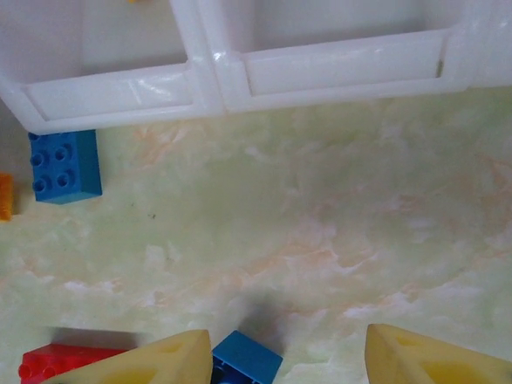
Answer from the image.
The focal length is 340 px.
From which side should air be blown at the red lego seen at [53, 360] to move it toward the photo's middle, left or right?
[A] right
[B] left
[B] left
If y increases upward from the bottom of the image, is the y of the blue lego seen at [64, 161] minus the y of the red lego seen at [53, 360] positive or negative?
[A] negative
[B] positive
[B] positive
If each object's y is its pixel distance from the top edge of the image, which is farther from zero, the blue lego seen at [64, 161] or the red lego seen at [53, 360]?
[A] the blue lego
[B] the red lego
[B] the red lego
When adding a border on one side to centre the red lego seen at [53, 360], which side is left without a border, right or left?
[A] left
[B] right
[B] right
